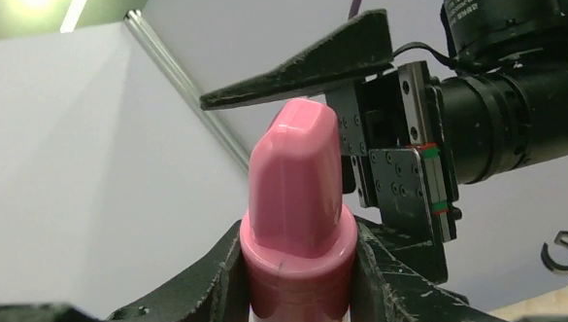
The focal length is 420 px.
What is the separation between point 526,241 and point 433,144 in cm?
68.9

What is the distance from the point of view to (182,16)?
2.852 ft

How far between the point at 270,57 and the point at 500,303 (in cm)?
63.7

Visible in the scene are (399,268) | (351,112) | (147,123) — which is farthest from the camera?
(147,123)

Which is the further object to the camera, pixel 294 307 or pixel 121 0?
pixel 121 0

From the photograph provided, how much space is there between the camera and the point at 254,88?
0.504 feet

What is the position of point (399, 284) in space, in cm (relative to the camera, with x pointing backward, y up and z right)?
(-9.2, -2.8, 2.6)

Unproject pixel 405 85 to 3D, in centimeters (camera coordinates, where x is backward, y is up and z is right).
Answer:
(-17.9, 3.2, 5.2)

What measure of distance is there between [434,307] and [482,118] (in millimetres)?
148

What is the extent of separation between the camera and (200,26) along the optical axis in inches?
33.65

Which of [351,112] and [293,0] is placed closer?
[351,112]

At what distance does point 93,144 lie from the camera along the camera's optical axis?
0.734 metres

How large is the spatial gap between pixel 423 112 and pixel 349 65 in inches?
1.53

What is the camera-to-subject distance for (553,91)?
8.30 inches

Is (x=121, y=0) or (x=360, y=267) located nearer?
(x=360, y=267)

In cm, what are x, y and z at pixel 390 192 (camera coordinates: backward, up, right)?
(-19.7, -1.5, 5.1)

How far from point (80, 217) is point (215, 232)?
25.6cm

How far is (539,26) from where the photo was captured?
21.3cm

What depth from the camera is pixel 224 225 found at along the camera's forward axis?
85.8 cm

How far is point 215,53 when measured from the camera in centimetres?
86.2

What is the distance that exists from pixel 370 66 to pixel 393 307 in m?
0.109

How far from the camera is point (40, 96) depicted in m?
0.701

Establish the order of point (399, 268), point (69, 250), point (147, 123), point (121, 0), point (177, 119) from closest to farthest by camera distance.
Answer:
point (399, 268)
point (69, 250)
point (147, 123)
point (177, 119)
point (121, 0)
